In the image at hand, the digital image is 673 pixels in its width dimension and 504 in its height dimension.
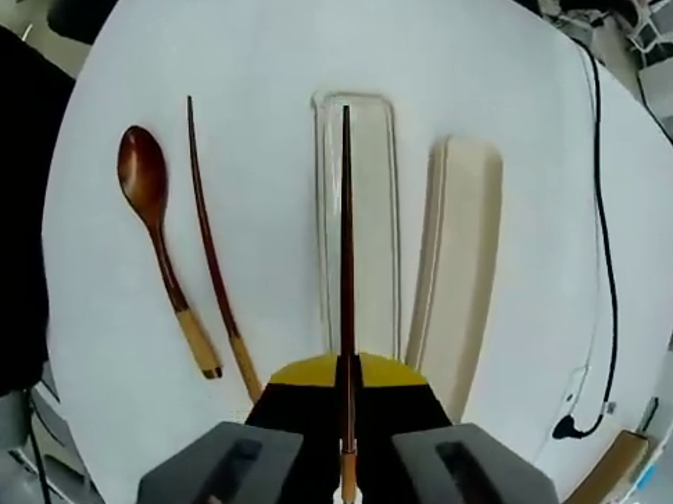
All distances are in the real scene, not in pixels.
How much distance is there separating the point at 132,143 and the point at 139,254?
78 mm

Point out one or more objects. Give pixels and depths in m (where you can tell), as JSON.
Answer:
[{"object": "wooden spoon", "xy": [158, 240], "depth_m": 0.173}, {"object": "white table", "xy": [271, 25], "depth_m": 0.178}, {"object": "open cutlery case", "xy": [357, 213]}]

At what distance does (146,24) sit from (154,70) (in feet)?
0.204

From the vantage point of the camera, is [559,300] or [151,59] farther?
[559,300]

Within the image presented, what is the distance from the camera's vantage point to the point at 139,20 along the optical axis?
0.515ft

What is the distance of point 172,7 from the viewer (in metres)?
0.161

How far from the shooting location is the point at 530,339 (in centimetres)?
23.4

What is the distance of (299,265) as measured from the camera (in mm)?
196

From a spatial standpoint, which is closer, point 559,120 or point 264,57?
point 264,57

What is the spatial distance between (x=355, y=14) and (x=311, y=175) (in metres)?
0.151

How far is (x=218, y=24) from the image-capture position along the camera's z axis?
17.1cm

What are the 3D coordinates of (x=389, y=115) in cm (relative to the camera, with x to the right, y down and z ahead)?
(3.9, -9.9, 19.6)

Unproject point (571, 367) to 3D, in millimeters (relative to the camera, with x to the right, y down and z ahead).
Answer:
(282, 149, 252)

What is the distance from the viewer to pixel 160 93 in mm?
170

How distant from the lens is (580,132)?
9.18 inches

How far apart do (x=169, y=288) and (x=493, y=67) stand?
33.1 cm

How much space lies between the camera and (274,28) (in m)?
0.179

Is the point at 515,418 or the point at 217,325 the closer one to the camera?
the point at 217,325
